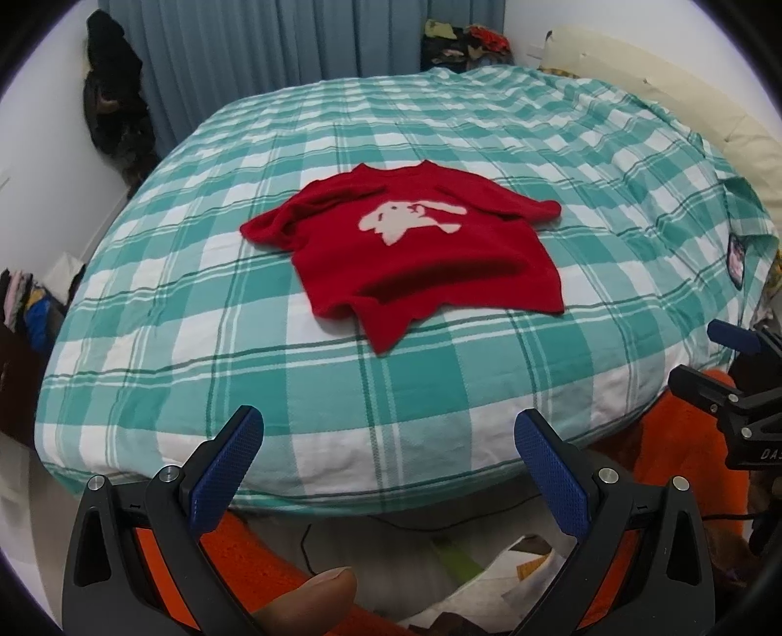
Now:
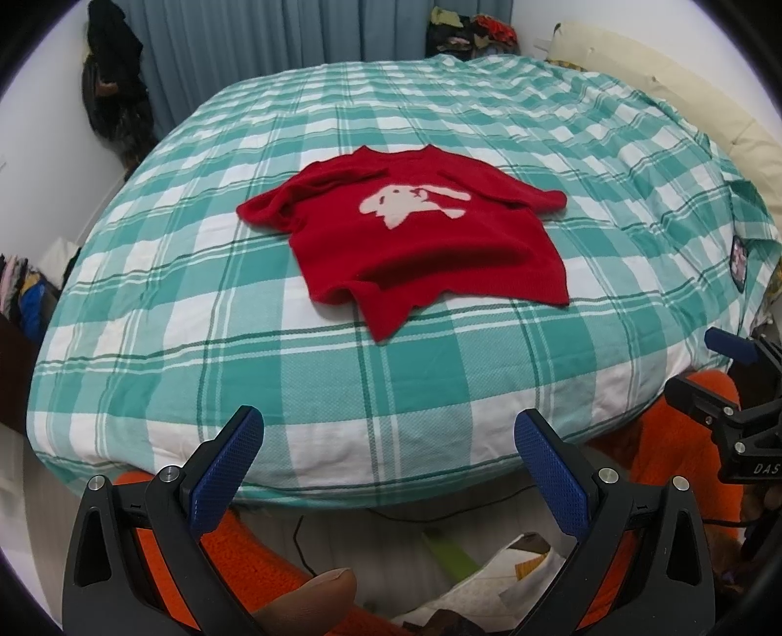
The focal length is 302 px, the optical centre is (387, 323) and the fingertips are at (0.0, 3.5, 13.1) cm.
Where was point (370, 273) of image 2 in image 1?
[370, 288]
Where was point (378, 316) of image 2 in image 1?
[379, 329]
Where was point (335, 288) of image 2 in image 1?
[336, 303]
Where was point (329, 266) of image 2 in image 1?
[330, 283]
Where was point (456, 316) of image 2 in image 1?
[453, 327]
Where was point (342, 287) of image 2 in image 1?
[344, 302]
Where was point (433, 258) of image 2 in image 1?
[430, 272]
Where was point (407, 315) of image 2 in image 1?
[406, 328]
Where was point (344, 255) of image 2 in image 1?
[345, 271]
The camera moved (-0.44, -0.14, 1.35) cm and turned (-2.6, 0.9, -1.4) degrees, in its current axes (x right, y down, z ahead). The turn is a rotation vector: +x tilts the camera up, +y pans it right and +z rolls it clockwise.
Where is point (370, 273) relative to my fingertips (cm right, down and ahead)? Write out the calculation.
Match in image 1: (370, 288)
Lens distortion: small
With the camera's turn undone = (370, 288) rotated by (2.6, -0.9, 1.4) degrees = (366, 274)
Parallax in x = 366 - 370 = -4 px, too small to triangulate
Depth ≈ 31.1 cm
Right of the camera = (x - centre x) × depth / focal length = (370 - 387) × 31.1 / 302 = -1.8 cm
Down from the camera = (y - centre y) × depth / focal length = (273 - 323) × 31.1 / 302 = -5.1 cm
Offset = (right, down, depth) - fingertips = (-1.8, -5.1, 31.1) - (0.0, 3.5, 13.1) = (-1.8, -8.6, 18.0) cm
If I closed now, would that point be between the fingertips? no
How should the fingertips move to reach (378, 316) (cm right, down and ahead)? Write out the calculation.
Match in image 1: (379, 329)
Lens distortion: small
With the camera's turn undone = (379, 329) rotated by (2.6, -0.9, 1.4) degrees = (374, 315)
Parallax in x = 374 - 378 = -4 px, too small to triangulate
Depth ≈ 29.7 cm
Right of the camera = (x - centre x) × depth / focal length = (378 - 387) × 29.7 / 302 = -0.9 cm
Down from the camera = (y - centre y) × depth / focal length = (316 - 323) × 29.7 / 302 = -0.7 cm
Offset = (right, down, depth) - fingertips = (-0.9, -0.7, 29.7) - (0.0, 3.5, 13.1) = (-0.9, -4.2, 16.6) cm
If I closed now, would that point be between the fingertips? no
